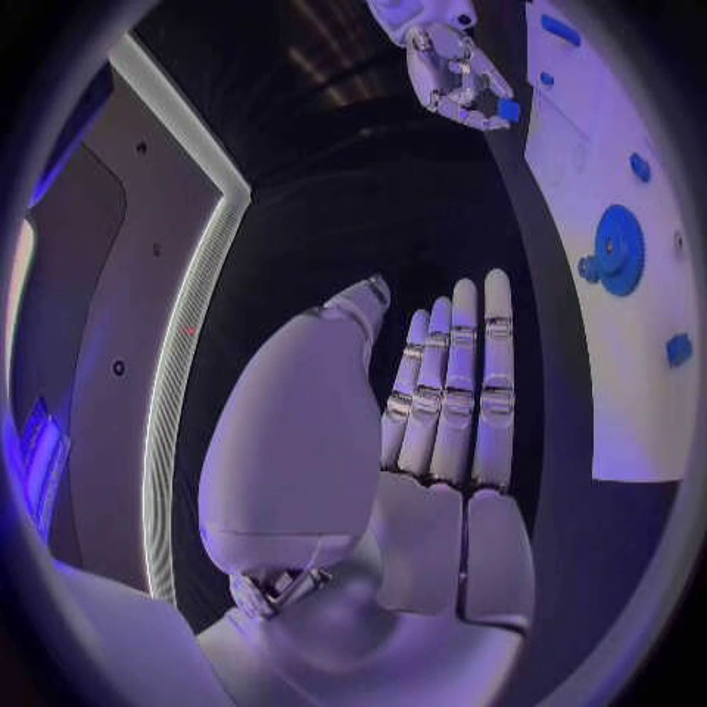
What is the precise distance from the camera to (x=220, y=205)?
1.187m

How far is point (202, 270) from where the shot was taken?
118.7cm

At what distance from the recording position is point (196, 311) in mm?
1188

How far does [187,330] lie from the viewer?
1.141 m
